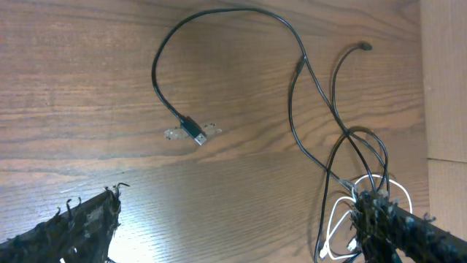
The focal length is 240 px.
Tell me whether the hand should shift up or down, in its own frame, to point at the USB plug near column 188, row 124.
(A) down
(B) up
A
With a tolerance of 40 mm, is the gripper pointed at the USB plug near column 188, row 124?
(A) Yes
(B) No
B
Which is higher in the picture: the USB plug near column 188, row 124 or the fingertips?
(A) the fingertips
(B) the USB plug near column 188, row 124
B
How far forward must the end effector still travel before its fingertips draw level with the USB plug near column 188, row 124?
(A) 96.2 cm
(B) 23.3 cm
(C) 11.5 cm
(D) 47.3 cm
B
